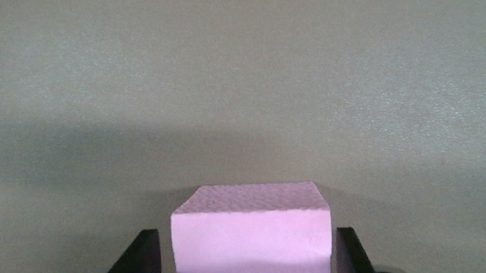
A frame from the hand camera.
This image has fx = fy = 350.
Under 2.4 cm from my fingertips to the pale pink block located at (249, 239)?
Nope.
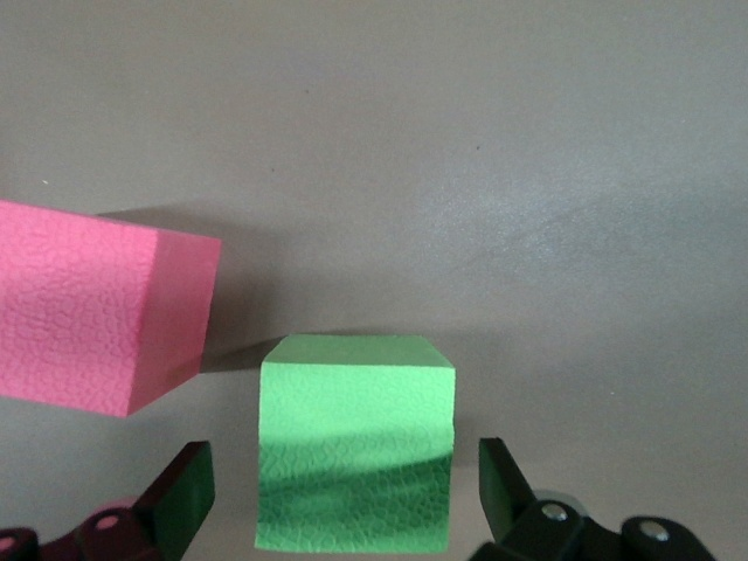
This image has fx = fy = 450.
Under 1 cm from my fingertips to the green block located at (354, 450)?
Nope.
